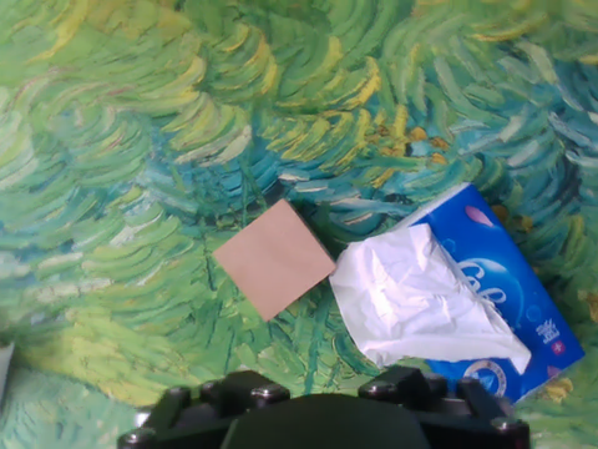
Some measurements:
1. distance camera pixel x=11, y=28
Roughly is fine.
0.43m.
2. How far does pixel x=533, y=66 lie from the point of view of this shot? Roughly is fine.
0.42m.
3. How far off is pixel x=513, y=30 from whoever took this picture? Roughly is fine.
0.42m.
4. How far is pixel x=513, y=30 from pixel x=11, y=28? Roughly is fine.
0.38m.
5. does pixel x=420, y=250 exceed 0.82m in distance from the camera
No.
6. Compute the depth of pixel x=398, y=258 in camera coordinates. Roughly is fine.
0.38m.
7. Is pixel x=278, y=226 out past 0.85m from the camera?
No.
